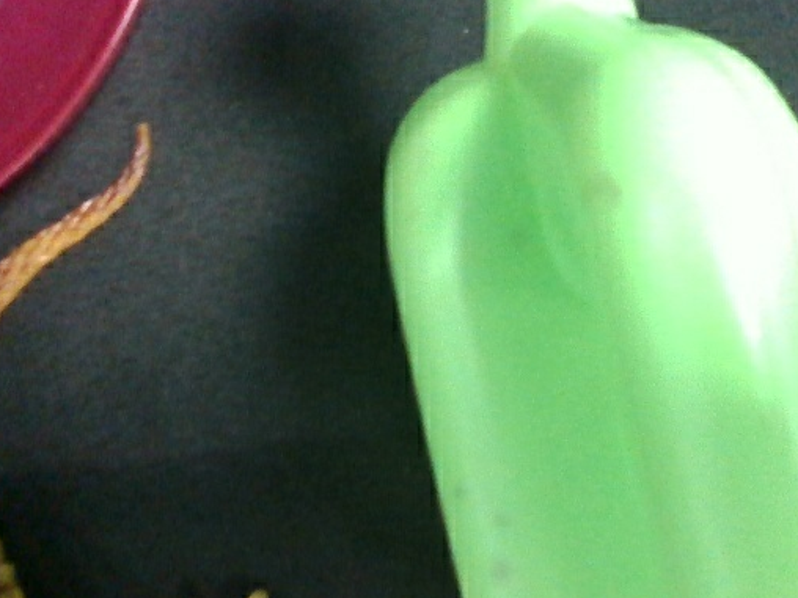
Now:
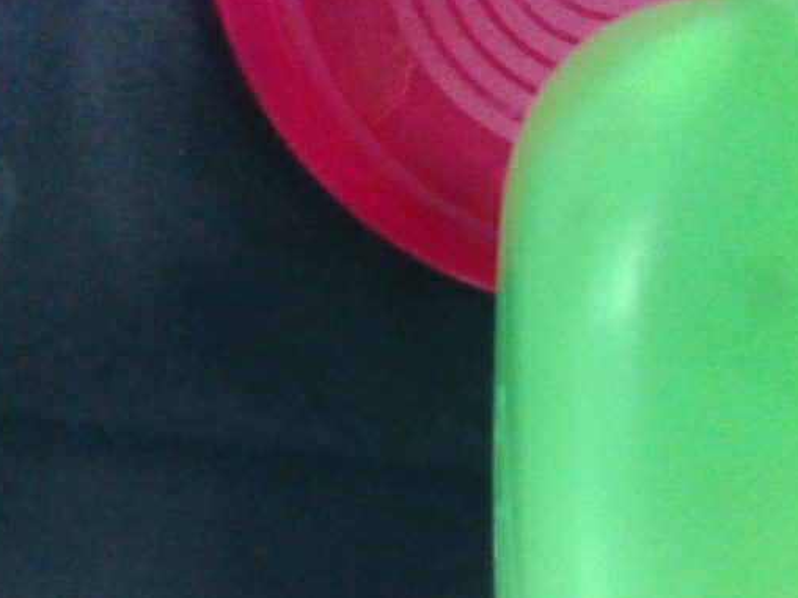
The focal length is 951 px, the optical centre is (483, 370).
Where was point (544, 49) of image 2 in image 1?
out of view
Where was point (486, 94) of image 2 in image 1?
out of view
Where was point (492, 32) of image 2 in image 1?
out of view
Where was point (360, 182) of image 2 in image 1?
out of view
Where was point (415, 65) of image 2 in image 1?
out of view
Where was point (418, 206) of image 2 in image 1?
out of view
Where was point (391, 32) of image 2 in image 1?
out of view
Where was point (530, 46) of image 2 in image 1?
out of view
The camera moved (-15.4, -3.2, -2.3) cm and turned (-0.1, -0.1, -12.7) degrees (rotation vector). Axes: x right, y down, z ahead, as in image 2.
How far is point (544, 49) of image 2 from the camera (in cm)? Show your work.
Match in image 1: out of view, so can't triangulate
Depth ~ 22.5 cm
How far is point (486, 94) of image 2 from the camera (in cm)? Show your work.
Match in image 1: out of view, so can't triangulate
Depth ~ 22.5 cm
